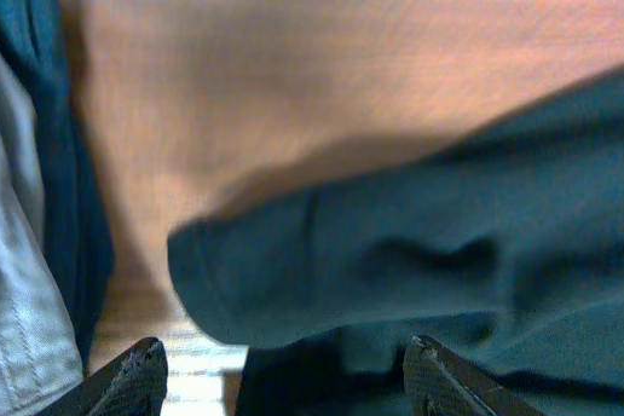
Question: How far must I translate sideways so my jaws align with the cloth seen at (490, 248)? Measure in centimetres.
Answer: Right: 10.4 centimetres.

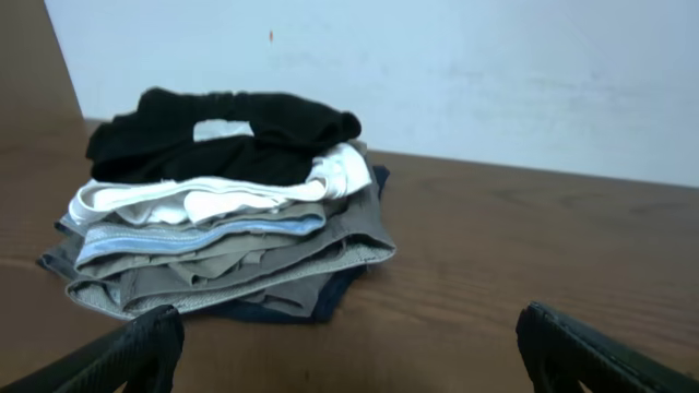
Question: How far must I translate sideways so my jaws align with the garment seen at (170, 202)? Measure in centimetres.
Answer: Left: 12.3 centimetres.

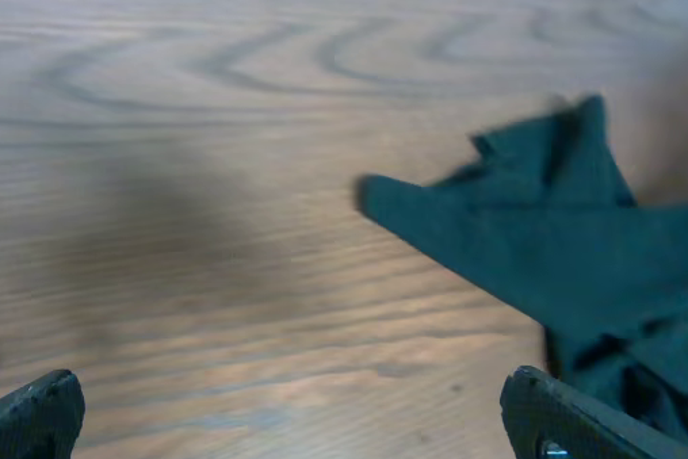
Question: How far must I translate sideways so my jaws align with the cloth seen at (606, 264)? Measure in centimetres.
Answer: Right: 22.3 centimetres.

